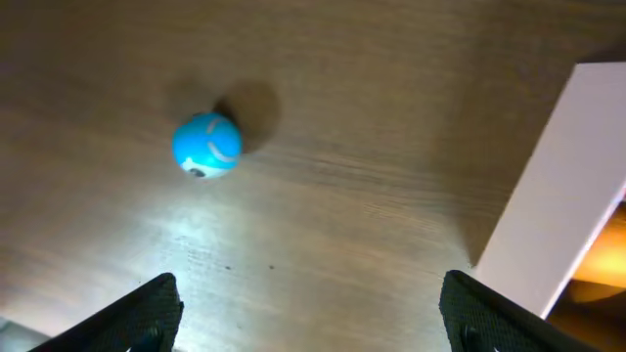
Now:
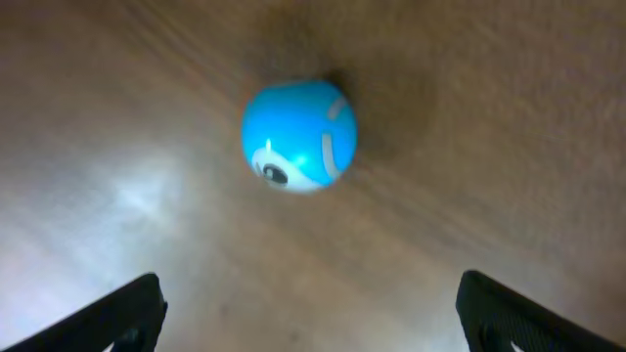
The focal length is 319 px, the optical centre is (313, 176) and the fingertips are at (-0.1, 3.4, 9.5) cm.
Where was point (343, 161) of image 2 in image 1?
[233, 151]
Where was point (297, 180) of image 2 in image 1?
[210, 171]
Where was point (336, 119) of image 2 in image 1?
[213, 132]
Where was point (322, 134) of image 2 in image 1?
[207, 143]
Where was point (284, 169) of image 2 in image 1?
[200, 168]
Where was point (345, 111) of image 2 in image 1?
[220, 125]
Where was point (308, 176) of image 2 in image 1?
[214, 167]
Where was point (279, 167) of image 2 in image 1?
[198, 168]
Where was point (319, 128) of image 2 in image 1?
[206, 140]
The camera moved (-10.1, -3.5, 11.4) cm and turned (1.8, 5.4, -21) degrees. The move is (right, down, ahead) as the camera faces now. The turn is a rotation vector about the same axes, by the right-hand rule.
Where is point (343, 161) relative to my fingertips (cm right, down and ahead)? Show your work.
Same point in image 1: (233, 151)
Lens distortion: small
Without the rotation = (233, 151) rotated by (-1.8, -5.4, 21) degrees = (214, 127)
Shift in x = 214 − 343 = -129 px
Pixels from centre = 214 − 313 = -99 px
Depth = (focal length × move right − pixels from centre × move ahead) ÷ shift = (319 × (-10.1) − (-99) × 11.4) ÷ (-129) = (-3221.9 − (-1128.6)) ÷ (-129) = -2093.3 ÷ (-129) = 16.2 cm
Right of the camera = (x − centre x) × depth ÷ focal length = (343 − 313) × 16.2 ÷ 319 = 1.5 cm
Down from the camera = (y − centre y) × depth ÷ focal length = (161 − 176) × 16.2 ÷ 319 = -0.8 cm
Offset = (right, down, depth) − fingertips = (1.5, -0.8, 16.2) − (-0.1, 3.4, 9.5) = (1.6, -4.2, 6.7) cm
Between the fingers? no
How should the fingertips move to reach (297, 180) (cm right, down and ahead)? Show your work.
Same point in image 1: (210, 171)
Lens distortion: small
Without the rotation = (210, 171) rotated by (-1.8, -5.4, 21) degrees = (184, 137)
Shift in x = 184 − 297 = -113 px
Pixels from centre = 184 − 313 = -129 px
Depth = (focal length × move right − pixels from centre × move ahead) ÷ shift = (319 × (-10.1) − (-129) × 11.4) ÷ (-113) = (-3221.9 − (-1470.6)) ÷ (-113) = -1751.3 ÷ (-113) = 15.5 cm
Right of the camera = (x − centre x) × depth ÷ focal length = (297 − 313) × 15.5 ÷ 319 = -0.8 cm
Down from the camera = (y − centre y) × depth ÷ focal length = (180 − 176) × 15.5 ÷ 319 = 0.2 cm
Offset = (right, down, depth) − fingertips = (-0.8, 0.2, 15.5) − (-0.1, 3.4, 9.5) = (-0.7, -3.2, 6.0) cm
Between the fingers? no
